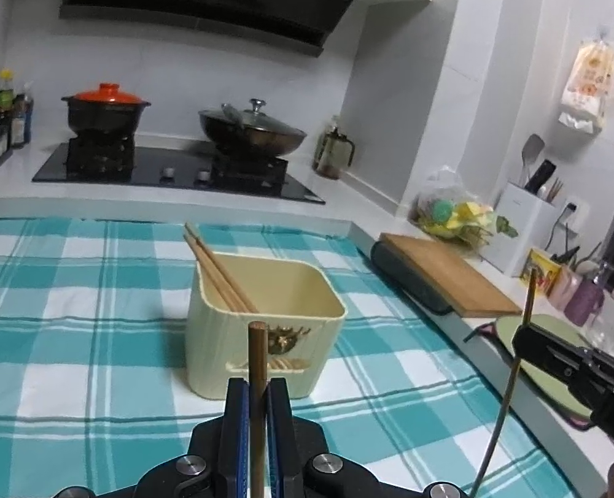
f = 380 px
**The surface at <391, 311> closer than the wok @ <253, 132>? Yes or no?**
yes

**Less than 0.6 m between the lens and the cream utensil holder @ <220, 337>? Yes or no?**
yes

**camera to the red-lidded pot @ <105, 111> distance pls
Report lengths in m.**
Roughly 0.797 m.

**how far away is the cream utensil holder @ <220, 337> from the wooden cutting board @ <450, 279>
Report lengths in m.**
Around 0.533 m.

